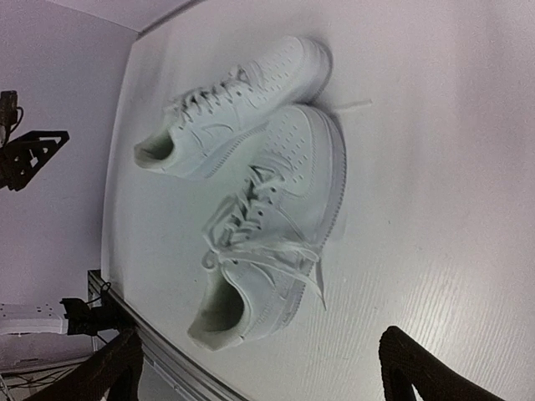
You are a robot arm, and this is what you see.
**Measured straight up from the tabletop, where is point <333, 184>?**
21 millimetres.

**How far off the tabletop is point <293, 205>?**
52 millimetres.

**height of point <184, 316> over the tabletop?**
0 millimetres.

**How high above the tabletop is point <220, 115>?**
79 millimetres.

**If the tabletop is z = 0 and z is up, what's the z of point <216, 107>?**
87 millimetres.

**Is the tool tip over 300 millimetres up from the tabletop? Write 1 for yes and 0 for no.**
0.

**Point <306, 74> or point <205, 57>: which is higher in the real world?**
Point <306, 74>.

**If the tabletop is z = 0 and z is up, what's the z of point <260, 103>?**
56 millimetres.

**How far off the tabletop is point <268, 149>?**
61 millimetres.

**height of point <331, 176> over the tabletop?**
25 millimetres.

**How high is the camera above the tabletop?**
290 millimetres.

